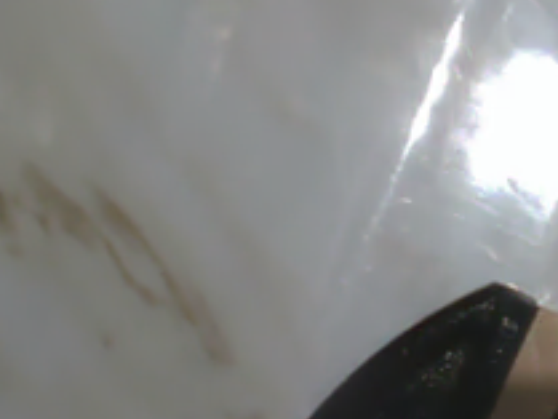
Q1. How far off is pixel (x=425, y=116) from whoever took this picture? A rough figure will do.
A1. around 31 cm

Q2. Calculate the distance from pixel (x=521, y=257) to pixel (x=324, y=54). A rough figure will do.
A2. around 7 cm

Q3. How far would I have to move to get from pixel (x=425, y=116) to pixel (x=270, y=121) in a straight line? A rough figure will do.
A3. around 4 cm

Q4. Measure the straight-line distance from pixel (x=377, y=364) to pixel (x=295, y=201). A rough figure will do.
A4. around 5 cm

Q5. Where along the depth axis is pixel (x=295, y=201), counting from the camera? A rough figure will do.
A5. around 32 cm

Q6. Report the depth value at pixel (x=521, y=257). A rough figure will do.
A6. around 31 cm

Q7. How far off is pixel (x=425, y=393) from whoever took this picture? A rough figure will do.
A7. around 29 cm

